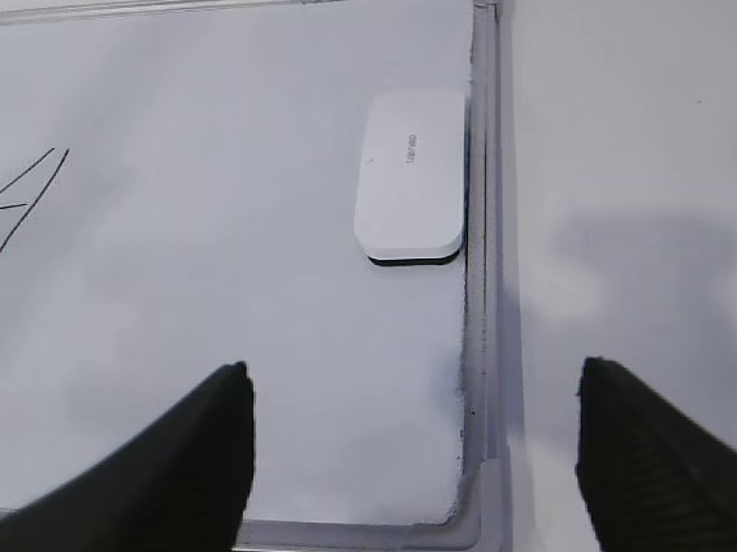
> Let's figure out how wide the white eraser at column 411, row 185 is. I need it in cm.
Maybe 6.5 cm.
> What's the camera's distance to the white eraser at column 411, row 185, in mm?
382 mm, roughly.
